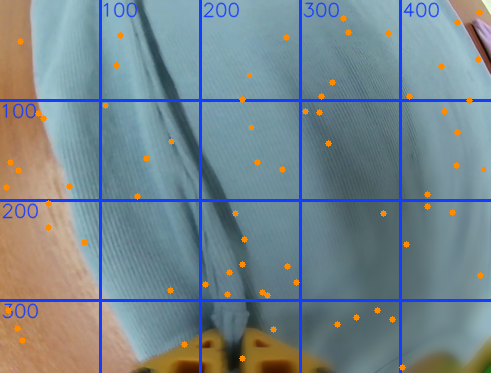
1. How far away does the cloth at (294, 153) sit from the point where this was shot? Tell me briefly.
4 in.
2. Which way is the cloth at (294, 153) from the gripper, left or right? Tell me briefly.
Right, I think.
